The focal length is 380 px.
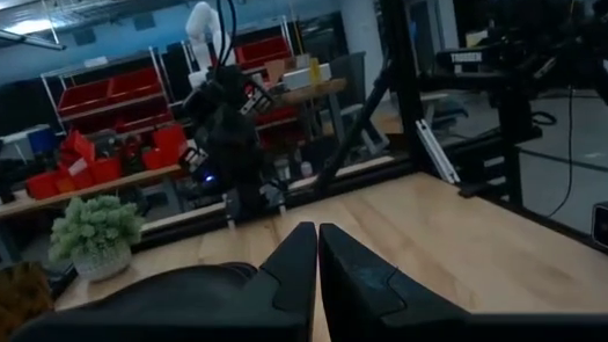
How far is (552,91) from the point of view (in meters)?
0.74

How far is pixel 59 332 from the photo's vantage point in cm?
3.3

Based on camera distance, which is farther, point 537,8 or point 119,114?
point 119,114

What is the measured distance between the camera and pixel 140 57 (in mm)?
4683

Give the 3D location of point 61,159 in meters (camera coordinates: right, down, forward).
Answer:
(-1.460, -0.070, 2.190)

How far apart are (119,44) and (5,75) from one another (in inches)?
55.10

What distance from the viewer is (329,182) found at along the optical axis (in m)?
0.82

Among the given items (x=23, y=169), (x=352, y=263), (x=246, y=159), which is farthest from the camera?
(x=23, y=169)

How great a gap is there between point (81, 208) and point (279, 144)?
266.4 cm

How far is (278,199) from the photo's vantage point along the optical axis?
0.79m

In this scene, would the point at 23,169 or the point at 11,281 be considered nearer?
the point at 11,281

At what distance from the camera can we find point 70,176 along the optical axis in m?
2.11

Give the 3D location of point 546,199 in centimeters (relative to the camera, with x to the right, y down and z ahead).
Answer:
(154.9, 18.7, 244.3)

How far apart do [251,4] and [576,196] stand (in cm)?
402.5

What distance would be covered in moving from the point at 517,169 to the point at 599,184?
217.5 centimetres

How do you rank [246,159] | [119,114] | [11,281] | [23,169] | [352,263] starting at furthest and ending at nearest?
[119,114] → [23,169] → [246,159] → [11,281] → [352,263]

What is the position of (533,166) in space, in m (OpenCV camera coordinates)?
(1.825, -0.035, 3.042)

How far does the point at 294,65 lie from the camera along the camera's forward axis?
9.395ft

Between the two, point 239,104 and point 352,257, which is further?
point 239,104

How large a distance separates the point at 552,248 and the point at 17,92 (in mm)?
5487

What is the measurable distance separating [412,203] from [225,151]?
1.121 feet

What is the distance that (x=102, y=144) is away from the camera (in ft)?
7.54

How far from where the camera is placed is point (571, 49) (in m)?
0.66
